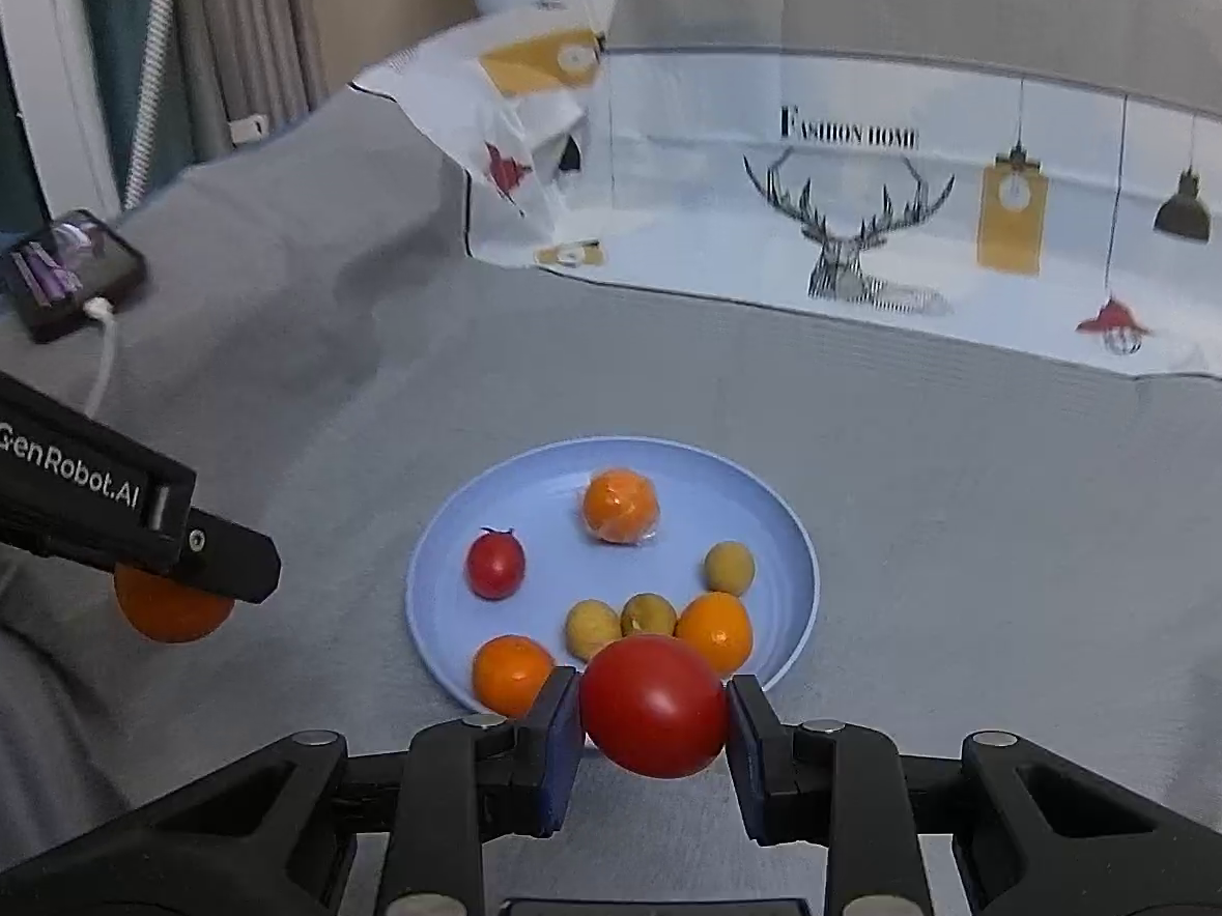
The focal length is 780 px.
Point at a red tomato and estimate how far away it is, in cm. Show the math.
Position in the image: (654, 703)
Opposite edges: (653, 635), (653, 776)
Size in the image = 776 - 635 = 141 px
Real size ≈ 2.4 cm
Depth = focal length * real size / size in the image = 780 * 2.4 / 141 = 13.3 cm
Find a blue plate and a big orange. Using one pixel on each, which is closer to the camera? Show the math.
Blue plate: pixel (712, 502), depth ≈ 41.1 cm
Big orange: pixel (712, 624), depth ≈ 33.0 cm
Compare the depths: 33.0 < 41.1
Closer to the camera: big orange
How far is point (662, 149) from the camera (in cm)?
66.9
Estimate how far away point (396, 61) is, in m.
0.556
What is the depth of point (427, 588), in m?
0.360
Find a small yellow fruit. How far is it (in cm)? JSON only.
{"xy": [729, 567], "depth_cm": 36.7}
